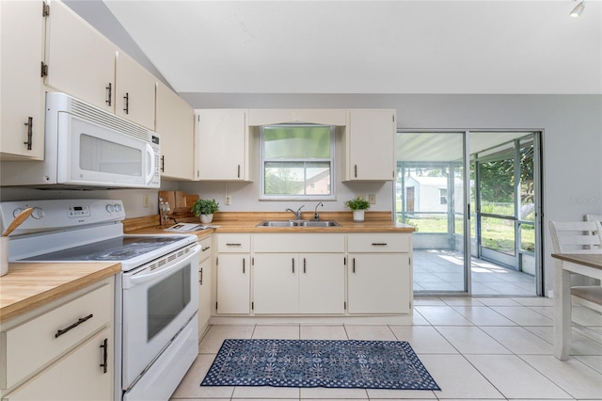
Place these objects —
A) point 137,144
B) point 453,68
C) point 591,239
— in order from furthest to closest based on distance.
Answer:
point 453,68 → point 591,239 → point 137,144

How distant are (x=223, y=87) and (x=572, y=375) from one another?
390cm

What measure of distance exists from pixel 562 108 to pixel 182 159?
442cm

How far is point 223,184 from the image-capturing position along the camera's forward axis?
2.94 meters

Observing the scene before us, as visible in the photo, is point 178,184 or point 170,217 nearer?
point 170,217

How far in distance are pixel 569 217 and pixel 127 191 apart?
188 inches

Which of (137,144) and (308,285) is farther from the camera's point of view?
(308,285)

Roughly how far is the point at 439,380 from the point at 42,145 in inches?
101

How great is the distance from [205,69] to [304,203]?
183cm

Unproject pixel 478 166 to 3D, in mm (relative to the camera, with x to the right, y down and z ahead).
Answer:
(2723, -527, 3779)

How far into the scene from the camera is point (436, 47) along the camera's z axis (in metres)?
2.45

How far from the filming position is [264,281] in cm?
229

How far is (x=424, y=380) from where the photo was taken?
161 centimetres

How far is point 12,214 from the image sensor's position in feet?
3.90

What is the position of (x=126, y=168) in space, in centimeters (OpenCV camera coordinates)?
(-106, -20, 150)

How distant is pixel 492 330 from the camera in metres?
2.23

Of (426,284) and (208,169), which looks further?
(426,284)

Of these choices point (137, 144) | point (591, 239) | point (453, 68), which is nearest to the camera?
point (137, 144)

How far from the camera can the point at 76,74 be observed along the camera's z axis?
4.15ft

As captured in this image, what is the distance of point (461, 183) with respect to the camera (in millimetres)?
3082

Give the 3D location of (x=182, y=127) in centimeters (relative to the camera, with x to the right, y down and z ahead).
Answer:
(-114, -70, 235)

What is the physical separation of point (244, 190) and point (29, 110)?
199cm

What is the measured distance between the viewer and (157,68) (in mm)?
2580
